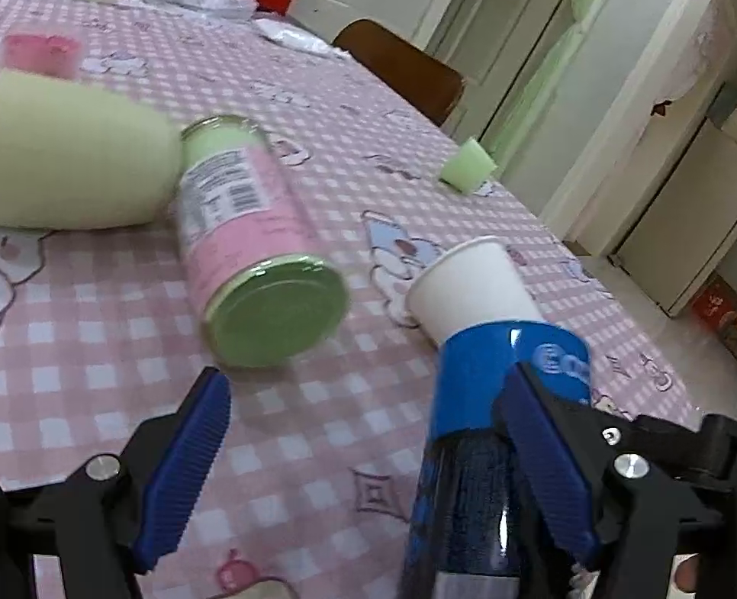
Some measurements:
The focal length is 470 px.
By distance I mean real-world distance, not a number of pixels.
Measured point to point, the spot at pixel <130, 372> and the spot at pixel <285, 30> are 0.754 m apart.
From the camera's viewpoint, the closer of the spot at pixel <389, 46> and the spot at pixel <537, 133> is the spot at pixel <389, 46>.
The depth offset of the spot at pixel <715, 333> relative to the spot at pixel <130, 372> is 3.271 m.
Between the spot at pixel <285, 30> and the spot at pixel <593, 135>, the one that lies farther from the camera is the spot at pixel <593, 135>.
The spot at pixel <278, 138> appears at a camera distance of 0.421 m.
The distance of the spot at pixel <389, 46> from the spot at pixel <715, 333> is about 4.076 m.
